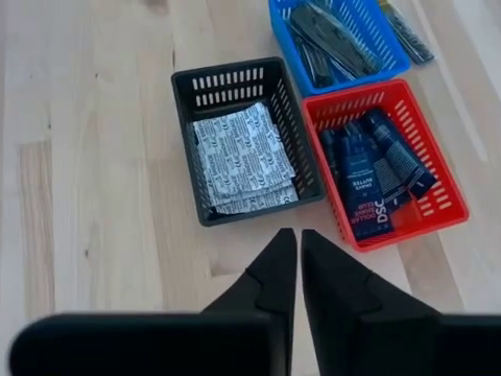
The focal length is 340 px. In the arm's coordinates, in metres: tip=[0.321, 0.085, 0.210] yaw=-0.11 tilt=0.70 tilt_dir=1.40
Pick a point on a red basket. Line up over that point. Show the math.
Red basket: pixel (433, 213)
Going straight down, the gripper lands at: (268, 286)
Gap right in the image ≈ 0.161 m
Gap up in the image ≈ 0.068 m
Image right, in the arm's axes = (cos(yaw), sin(yaw)) = (cos(-0.11), sin(-0.11)) = (0.994, -0.110)
Image up, in the arm's axes = (-sin(yaw), cos(yaw)) = (0.110, 0.994)
Move = gap right × image right + gap up × image up = 0.161 × (0.994, -0.110) + 0.068 × (0.110, 0.994) = (0.168, 0.050) m
New position = tip + move = (0.321, 0.085) + (0.168, 0.050) = (0.489, 0.135) m
Length of the move = √(0.168² + 0.050²) = 0.175 m
Lined up before the move (within 0.02 m)? 0.175 ≥ 0.02, so no
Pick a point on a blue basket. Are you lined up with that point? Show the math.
Blue basket: pixel (368, 22)
Going straight down, the gripper lands at: (268, 286)
Gap right in the image ≈ 0.112 m
Gap up in the image ≈ 0.287 m
Image right, in the arm's axes = (cos(yaw), sin(yaw)) = (cos(-0.11), sin(-0.11)) = (0.994, -0.110)
Image up, in the arm's axes = (-sin(yaw), cos(yaw)) = (0.110, 0.994)
Move = gap right × image right + gap up × image up = 0.112 × (0.994, -0.110) + 0.287 × (0.110, 0.994) = (0.143, 0.273) m
New position = tip + move = (0.321, 0.085) + (0.143, 0.273) = (0.464, 0.358) m
Length of the move = √(0.143² + 0.273²) = 0.308 m
Lined up (within 0.02 m)? 0.308 ≥ 0.02, so no
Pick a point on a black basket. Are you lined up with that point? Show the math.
Black basket: pixel (215, 90)
Going straight down, the gripper lands at: (268, 286)
Gap right in the image ≈ -0.058 m
Gap up in the image ≈ 0.195 m
Image right, in the arm's axes = (cos(yaw), sin(yaw)) = (cos(-0.11), sin(-0.11)) = (0.994, -0.110)
Image up, in the arm's axes = (-sin(yaw), cos(yaw)) = (0.110, 0.994)
Move = gap right × image right + gap up × image up = -0.058 × (0.994, -0.110) + 0.195 × (0.110, 0.994) = (-0.036, 0.200) m
New position = tip + move = (0.321, 0.085) + (-0.036, 0.200) = (0.285, 0.285) m
Length of the move = √((-0.036)² + 0.200²) = 0.203 m
Lined up (within 0.02 m)? 0.203 ≥ 0.02, so no
